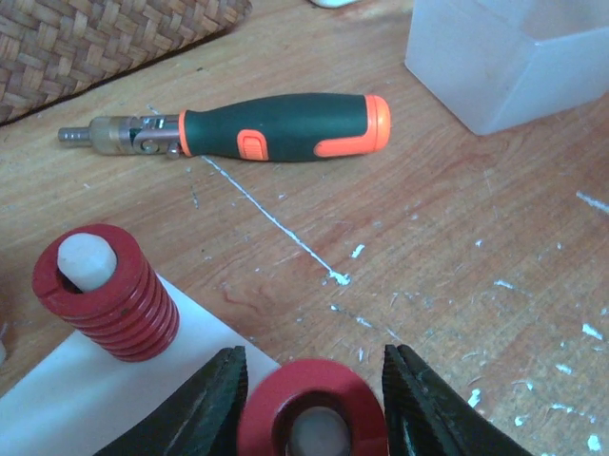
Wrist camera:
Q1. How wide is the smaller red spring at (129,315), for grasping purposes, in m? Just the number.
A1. 0.030

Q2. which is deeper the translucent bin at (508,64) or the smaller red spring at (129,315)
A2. translucent bin

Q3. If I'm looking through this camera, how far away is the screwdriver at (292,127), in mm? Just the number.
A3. 201

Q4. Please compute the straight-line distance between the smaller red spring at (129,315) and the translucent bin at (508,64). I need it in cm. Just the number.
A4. 22.8

